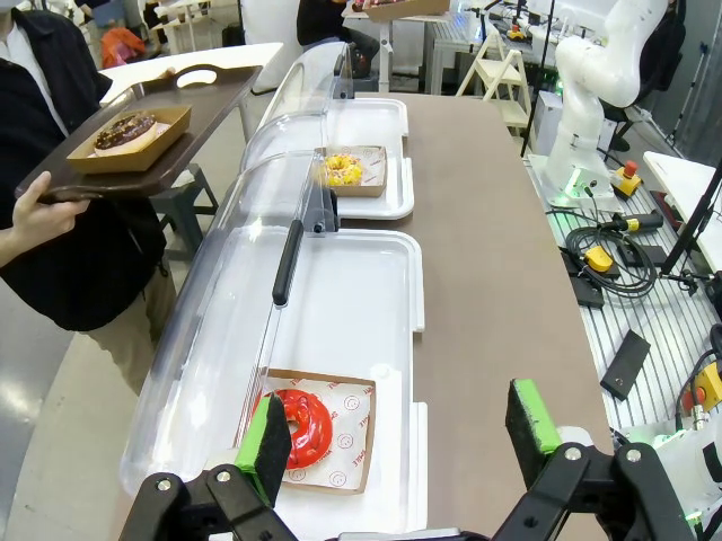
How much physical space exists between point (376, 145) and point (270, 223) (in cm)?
45.2

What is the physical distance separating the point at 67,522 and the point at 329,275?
1420mm

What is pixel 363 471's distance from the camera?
394 millimetres

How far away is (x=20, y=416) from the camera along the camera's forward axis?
49.49 inches

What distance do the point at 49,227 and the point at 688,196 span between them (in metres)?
1.415

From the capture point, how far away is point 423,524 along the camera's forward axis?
34.6 cm

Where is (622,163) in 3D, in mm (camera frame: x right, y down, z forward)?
(1864, -799, 2419)

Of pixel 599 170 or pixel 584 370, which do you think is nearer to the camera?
pixel 584 370

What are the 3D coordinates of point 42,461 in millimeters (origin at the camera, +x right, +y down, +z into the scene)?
(-1266, 739, 1145)

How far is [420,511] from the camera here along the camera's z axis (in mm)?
356

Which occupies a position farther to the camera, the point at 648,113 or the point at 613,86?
the point at 648,113

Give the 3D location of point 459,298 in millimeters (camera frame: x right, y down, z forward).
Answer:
(142, 31, 571)

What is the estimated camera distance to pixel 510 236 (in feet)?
2.159

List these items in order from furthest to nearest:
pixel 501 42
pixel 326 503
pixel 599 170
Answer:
pixel 501 42
pixel 599 170
pixel 326 503

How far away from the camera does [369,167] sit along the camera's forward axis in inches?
30.09

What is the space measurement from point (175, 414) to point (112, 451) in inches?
51.96

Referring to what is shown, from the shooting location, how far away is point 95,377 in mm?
1425

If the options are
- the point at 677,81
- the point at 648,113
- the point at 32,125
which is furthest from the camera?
the point at 648,113

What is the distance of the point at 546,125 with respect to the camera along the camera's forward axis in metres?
2.046

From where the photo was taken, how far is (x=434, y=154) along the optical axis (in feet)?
2.693

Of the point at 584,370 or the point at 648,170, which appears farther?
the point at 648,170

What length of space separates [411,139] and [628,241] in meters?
0.576

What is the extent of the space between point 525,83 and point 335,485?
6.458 ft
